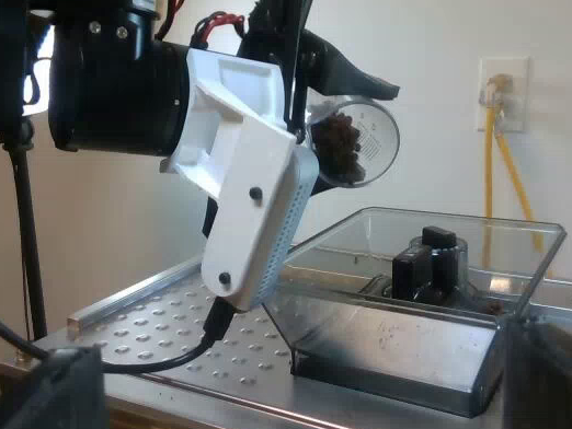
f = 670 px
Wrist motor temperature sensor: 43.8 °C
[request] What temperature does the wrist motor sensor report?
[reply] The wrist motor sensor reports a temperature of 43.8 °C.
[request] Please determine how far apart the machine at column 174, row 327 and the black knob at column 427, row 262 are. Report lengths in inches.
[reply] approx. 6.4 in
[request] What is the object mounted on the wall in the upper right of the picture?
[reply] An electrical wall outlet
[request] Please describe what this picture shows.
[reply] A robot arm with a white attachment and a black cable holds a clear cup of brown pieces near a transparent container that sits on a metal surface with a dimpled area.
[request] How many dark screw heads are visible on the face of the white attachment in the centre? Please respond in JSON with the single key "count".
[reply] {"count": 2}
